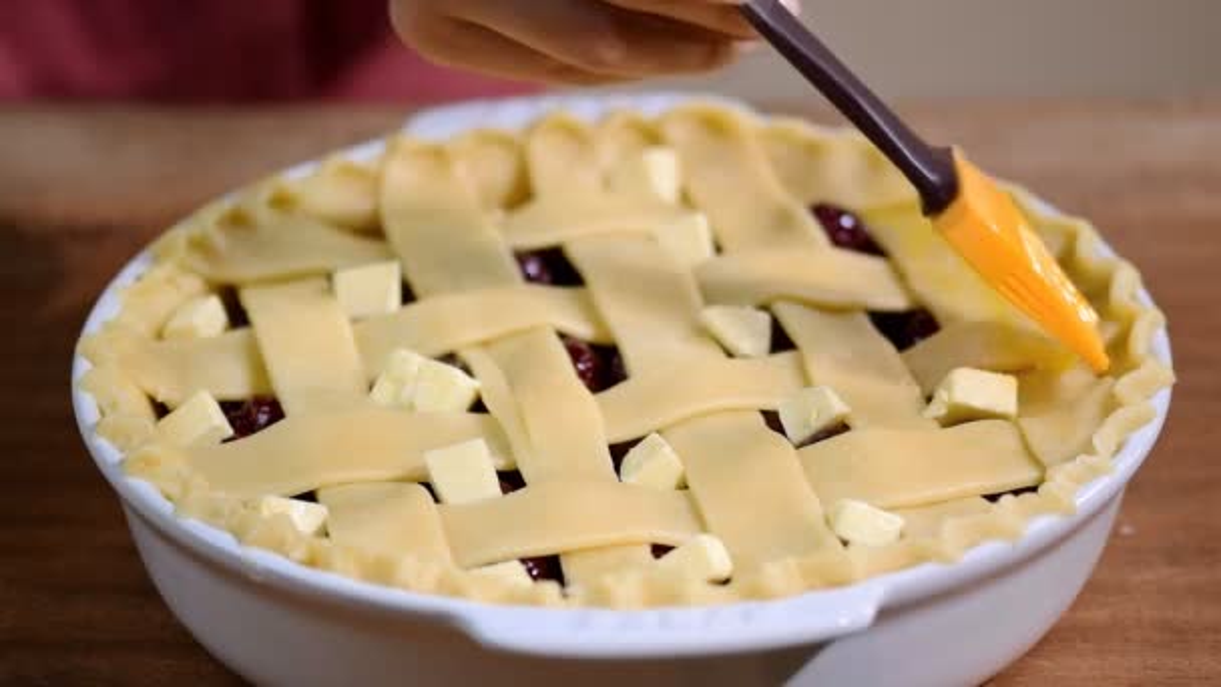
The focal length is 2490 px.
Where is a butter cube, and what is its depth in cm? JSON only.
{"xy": [422, 384], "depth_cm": 60.3}
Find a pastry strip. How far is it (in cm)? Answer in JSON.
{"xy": [340, 448], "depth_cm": 58.4}
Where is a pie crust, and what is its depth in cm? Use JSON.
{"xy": [651, 338], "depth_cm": 62.8}
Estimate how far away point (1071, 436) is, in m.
0.587
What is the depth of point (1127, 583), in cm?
62.7
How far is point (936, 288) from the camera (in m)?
0.651
